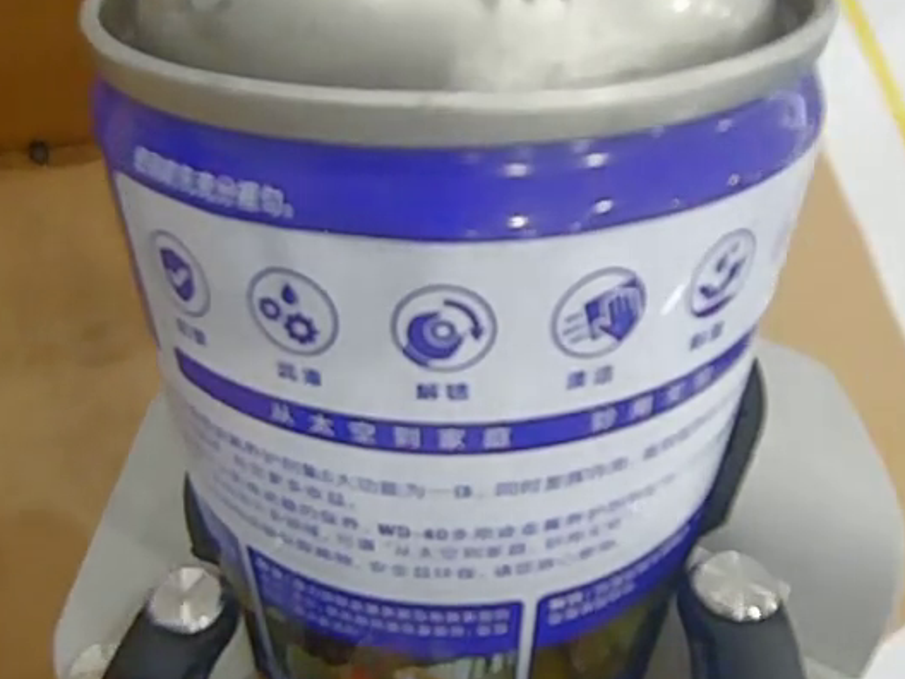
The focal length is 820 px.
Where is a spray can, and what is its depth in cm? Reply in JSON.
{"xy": [461, 103], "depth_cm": 5.3}
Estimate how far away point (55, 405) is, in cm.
33.4
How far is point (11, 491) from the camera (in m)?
0.321
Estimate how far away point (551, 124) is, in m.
0.054
